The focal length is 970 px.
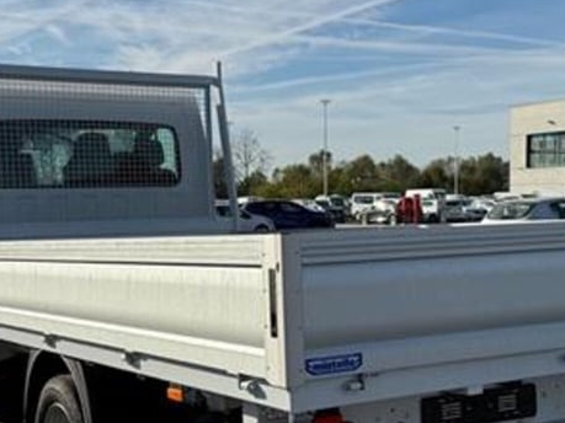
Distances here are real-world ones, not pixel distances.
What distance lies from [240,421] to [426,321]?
0.93 m

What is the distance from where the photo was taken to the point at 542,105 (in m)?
62.8

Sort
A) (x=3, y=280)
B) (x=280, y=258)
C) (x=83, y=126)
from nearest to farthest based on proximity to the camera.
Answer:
1. (x=280, y=258)
2. (x=3, y=280)
3. (x=83, y=126)

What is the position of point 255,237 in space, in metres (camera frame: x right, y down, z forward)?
(-0.09, 0.09, 3.23)

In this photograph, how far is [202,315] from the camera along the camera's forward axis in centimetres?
356

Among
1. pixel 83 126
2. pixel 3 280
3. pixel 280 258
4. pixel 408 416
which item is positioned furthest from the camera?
pixel 83 126

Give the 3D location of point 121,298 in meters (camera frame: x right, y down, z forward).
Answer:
(-0.68, 0.36, 4.04)

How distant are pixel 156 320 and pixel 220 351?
455 mm

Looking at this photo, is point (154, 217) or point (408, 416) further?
point (154, 217)

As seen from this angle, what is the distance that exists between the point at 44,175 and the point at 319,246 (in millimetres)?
4318

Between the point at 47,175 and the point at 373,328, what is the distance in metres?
4.30

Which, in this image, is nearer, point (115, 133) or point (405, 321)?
point (405, 321)

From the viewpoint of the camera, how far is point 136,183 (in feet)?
24.4

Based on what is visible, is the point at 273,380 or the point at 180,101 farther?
the point at 180,101

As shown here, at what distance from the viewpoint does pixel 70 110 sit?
722cm

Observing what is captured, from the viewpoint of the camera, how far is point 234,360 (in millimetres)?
3404

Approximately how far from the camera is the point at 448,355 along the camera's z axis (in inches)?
143

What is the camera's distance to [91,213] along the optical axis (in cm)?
730

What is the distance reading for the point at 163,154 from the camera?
298 inches

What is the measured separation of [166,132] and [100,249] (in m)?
3.47

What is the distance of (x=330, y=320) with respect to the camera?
3270mm

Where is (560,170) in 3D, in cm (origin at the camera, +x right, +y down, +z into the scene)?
(1722, -251, 6105)

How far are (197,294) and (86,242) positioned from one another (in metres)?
0.92
